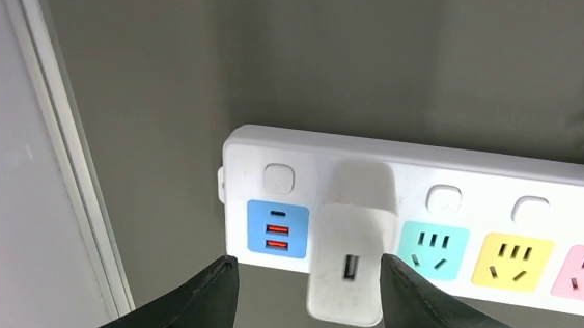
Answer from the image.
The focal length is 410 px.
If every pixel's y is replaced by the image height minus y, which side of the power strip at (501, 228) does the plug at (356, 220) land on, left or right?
Left.
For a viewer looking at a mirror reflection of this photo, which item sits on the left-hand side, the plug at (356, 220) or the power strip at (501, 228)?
The power strip.
